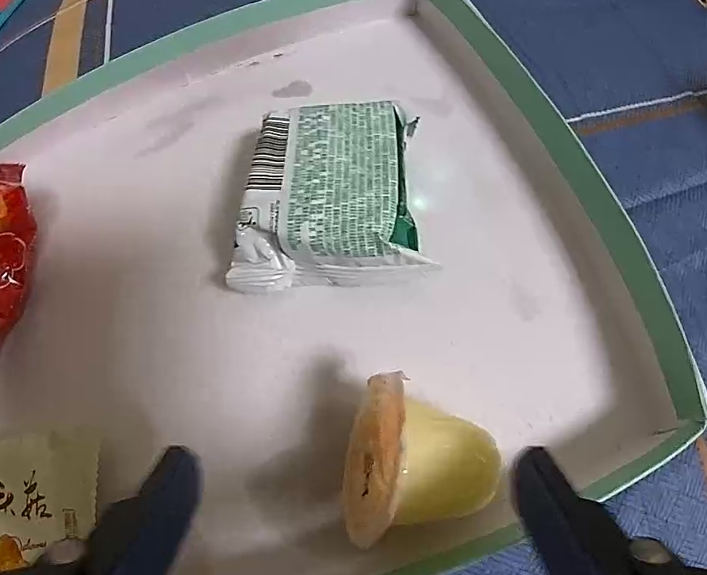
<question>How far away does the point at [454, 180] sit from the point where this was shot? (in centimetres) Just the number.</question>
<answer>18.4</answer>
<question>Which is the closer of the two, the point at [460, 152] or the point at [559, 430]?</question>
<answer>point at [559, 430]</answer>
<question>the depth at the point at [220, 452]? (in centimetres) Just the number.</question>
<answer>15.3</answer>
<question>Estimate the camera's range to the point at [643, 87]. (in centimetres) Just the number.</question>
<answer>20.1</answer>
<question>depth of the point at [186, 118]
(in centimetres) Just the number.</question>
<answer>20.7</answer>
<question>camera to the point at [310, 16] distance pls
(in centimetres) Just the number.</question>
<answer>20.9</answer>
